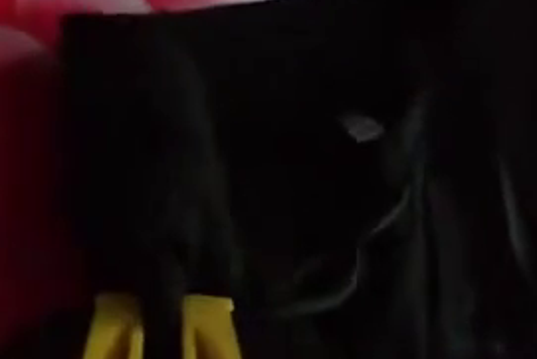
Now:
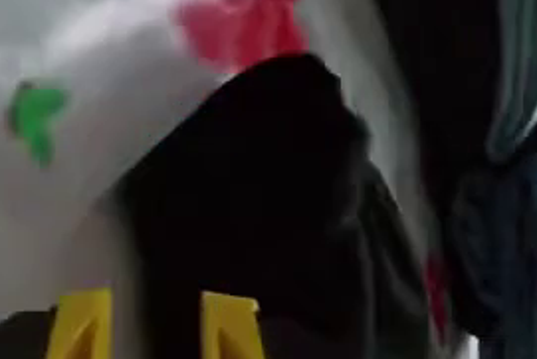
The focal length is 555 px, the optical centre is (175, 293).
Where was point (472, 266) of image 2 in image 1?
out of view
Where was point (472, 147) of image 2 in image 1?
out of view
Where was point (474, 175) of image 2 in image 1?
out of view
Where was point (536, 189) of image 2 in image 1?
out of view
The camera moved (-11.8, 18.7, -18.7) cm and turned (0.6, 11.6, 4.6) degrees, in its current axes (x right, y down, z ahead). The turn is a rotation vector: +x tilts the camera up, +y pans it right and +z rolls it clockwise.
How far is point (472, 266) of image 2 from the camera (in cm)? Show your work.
Match in image 1: out of view, so can't triangulate
Depth by eye ≈ 80.7 cm
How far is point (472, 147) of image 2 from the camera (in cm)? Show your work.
Match in image 1: out of view, so can't triangulate
Depth by eye ≈ 75.7 cm
